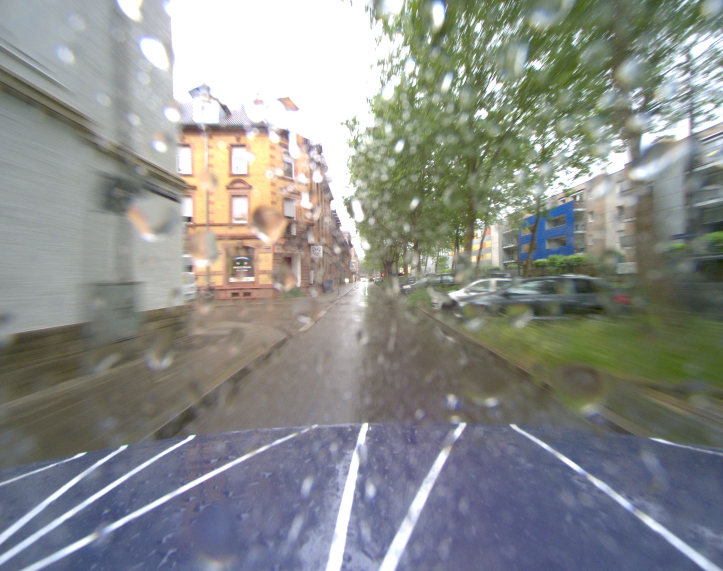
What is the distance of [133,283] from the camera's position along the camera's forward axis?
18.5 ft

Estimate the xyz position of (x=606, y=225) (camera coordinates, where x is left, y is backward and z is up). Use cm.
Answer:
(-2833, -3290, 701)

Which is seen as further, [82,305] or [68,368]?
[82,305]

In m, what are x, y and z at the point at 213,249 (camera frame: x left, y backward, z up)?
(9.74, -19.02, 2.40)

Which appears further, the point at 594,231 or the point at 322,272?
the point at 594,231

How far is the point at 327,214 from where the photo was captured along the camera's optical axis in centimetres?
3347

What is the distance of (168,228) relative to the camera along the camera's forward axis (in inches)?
262

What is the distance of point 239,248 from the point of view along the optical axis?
1916 centimetres

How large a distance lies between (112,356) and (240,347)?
2321 mm

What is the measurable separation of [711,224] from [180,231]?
1419 inches

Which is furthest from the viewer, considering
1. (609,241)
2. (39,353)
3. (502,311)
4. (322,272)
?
(609,241)

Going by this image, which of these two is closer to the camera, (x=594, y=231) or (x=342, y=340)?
(x=342, y=340)

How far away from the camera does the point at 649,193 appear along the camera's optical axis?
25.9 m

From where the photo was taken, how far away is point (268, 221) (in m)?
19.3

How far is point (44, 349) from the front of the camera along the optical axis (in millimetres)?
3795

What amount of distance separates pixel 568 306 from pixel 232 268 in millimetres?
19365

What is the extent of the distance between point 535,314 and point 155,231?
30.2 feet

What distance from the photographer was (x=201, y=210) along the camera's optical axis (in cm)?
1895

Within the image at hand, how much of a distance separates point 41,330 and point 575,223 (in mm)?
44644

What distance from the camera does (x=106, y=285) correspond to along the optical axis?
16.7 ft

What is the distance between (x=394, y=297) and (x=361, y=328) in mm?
15976

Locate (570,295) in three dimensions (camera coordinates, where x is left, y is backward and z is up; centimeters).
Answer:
(-528, -723, -25)

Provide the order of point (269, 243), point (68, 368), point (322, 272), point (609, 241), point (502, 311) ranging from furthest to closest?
point (609, 241) → point (322, 272) → point (269, 243) → point (502, 311) → point (68, 368)
